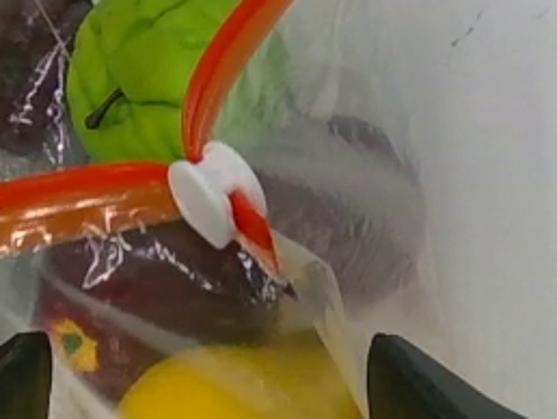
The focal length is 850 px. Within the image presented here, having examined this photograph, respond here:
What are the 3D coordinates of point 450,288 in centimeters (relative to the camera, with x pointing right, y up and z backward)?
(7.9, -3.7, -39.6)

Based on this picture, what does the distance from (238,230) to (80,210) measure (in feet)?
0.097

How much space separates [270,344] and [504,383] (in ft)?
0.615

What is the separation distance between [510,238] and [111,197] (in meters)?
0.286

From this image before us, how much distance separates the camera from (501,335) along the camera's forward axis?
1.283 feet

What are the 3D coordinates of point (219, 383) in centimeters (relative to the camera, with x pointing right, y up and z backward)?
(-1.7, -4.8, -23.2)

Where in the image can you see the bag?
[359, 212]

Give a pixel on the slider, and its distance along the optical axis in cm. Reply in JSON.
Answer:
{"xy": [212, 195], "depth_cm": 15.1}

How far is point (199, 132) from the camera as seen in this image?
157 millimetres

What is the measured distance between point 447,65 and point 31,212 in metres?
0.308

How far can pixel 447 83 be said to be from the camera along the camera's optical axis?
0.419 meters

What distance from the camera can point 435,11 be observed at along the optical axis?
0.427 meters

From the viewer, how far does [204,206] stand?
6.01 inches

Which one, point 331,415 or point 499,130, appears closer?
point 331,415

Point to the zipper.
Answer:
(262, 37)

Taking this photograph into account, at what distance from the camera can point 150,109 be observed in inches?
9.94

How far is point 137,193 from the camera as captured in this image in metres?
0.151

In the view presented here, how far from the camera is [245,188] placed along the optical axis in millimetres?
156
